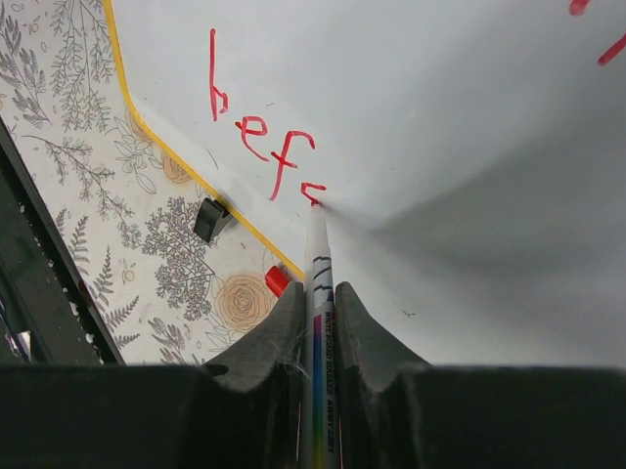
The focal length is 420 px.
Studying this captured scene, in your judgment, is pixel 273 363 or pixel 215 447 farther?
pixel 273 363

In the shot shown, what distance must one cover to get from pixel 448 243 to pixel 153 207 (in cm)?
22.1

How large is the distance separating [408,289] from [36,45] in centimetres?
33.0

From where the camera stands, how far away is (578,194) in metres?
0.11

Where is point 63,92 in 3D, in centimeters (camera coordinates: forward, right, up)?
(31.7, -18.6, 10.6)

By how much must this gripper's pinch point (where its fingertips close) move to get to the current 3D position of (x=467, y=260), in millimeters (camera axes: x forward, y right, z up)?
(3, 53, 11)

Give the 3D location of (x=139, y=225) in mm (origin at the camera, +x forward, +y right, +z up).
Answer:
(305, -124, 7)

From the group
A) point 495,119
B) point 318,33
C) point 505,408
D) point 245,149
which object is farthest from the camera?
point 245,149

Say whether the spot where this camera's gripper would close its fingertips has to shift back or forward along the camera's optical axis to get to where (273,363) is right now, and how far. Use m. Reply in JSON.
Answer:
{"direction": "back", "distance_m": 0.072}

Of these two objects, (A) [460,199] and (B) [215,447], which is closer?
(B) [215,447]

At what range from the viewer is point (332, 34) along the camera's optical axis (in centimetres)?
13.2

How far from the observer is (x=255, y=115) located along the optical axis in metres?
0.18

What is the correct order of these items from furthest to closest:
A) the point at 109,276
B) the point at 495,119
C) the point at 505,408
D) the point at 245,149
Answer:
the point at 109,276
the point at 245,149
the point at 495,119
the point at 505,408

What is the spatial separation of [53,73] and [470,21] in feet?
1.07

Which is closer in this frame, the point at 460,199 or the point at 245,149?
the point at 460,199

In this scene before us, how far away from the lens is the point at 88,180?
0.31m

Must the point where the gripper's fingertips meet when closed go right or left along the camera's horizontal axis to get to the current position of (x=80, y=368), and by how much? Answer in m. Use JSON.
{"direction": "left", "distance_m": 0.021}

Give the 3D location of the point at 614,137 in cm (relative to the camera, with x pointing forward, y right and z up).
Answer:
(9.5, 6.9, 2.2)

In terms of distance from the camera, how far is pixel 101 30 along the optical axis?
306 millimetres

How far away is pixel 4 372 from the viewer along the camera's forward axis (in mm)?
34

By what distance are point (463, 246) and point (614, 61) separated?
0.08m

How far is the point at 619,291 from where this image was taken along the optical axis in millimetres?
118

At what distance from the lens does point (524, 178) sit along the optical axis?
0.12 metres

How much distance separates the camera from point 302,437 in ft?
0.31

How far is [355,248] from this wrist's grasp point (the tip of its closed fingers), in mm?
51

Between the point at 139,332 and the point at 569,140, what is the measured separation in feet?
0.97

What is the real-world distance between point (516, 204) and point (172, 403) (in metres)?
0.12
